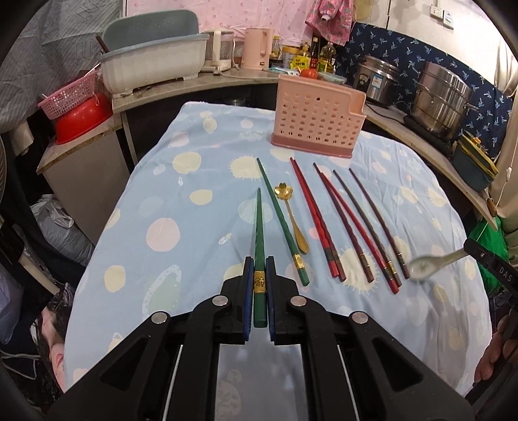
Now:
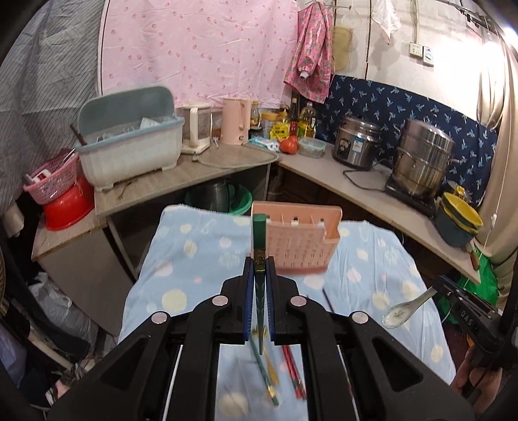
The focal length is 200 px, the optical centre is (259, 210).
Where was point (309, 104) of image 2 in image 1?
[330, 43]
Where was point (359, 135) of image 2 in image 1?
[379, 72]
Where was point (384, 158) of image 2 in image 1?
[403, 101]
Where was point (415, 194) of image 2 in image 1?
[433, 131]
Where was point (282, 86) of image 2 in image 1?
[303, 27]
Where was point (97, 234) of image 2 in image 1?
[110, 137]
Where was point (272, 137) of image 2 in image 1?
[292, 68]
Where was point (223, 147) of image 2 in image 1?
[244, 70]
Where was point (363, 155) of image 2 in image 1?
[382, 92]
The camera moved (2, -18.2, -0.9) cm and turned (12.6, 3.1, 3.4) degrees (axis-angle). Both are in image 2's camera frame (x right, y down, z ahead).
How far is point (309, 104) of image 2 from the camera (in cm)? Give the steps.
Match in image 1: (330, 43)
Lens distortion: too large to triangulate
Depth ≈ 106.1 cm
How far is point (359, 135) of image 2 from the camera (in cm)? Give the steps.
Match in image 1: (379, 72)
Lens distortion: too large to triangulate
Depth ≈ 86.4 cm
